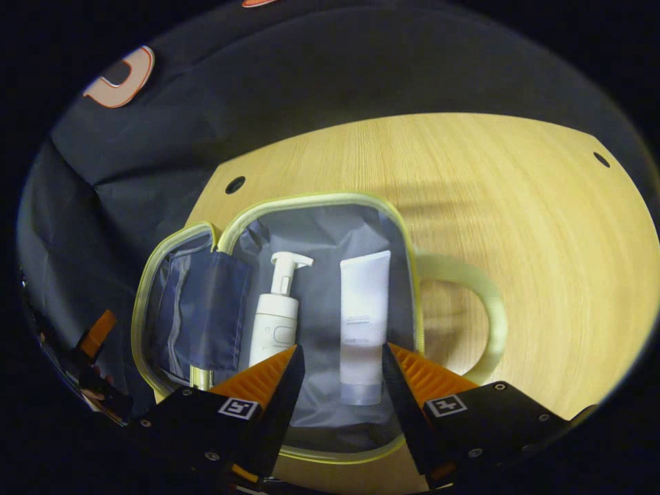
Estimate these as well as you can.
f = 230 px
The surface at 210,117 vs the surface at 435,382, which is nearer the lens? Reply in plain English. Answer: That would be the surface at 435,382.
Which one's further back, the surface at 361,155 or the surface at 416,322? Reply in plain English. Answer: The surface at 361,155, by depth.
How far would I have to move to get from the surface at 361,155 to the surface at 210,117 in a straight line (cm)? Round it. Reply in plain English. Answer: About 32 cm, straight-line.
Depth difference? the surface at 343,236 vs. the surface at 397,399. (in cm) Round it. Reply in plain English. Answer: Looks like 16 cm.
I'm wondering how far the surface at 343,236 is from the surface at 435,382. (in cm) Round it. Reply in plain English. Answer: 19 cm
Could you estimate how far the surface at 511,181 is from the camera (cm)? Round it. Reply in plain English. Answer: 22 cm from the camera.
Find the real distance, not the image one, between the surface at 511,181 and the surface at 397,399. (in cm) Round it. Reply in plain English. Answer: Around 32 cm, point to point.
